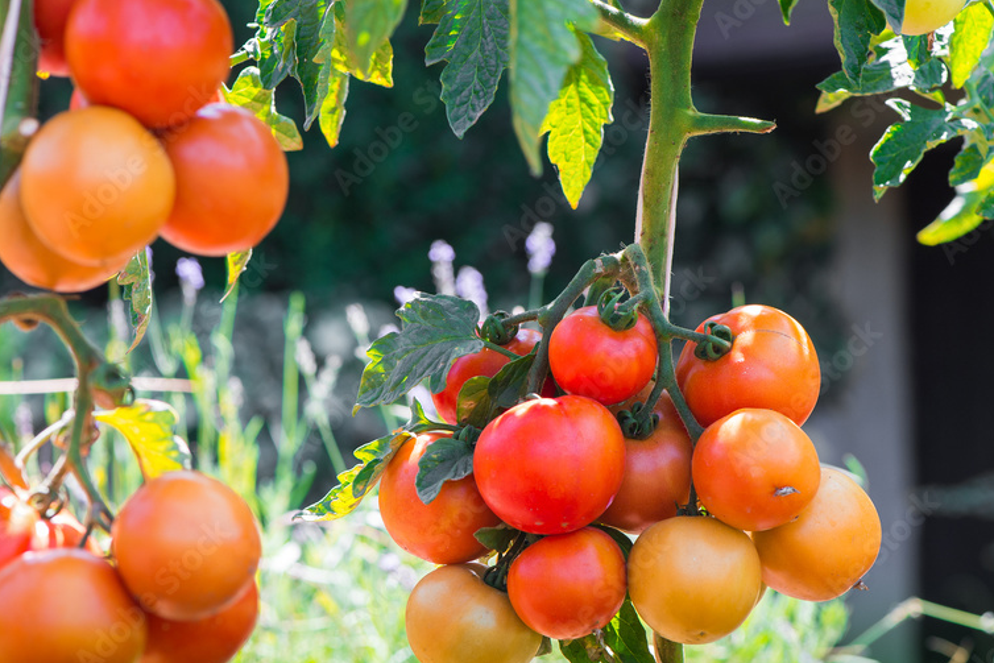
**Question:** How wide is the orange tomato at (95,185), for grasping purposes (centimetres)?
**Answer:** around 5.8 cm

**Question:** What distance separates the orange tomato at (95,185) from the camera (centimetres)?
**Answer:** around 53.8 cm

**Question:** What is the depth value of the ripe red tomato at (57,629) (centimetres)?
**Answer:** around 53.5 cm

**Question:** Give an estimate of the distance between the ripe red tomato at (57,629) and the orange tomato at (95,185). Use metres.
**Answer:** around 0.164 m

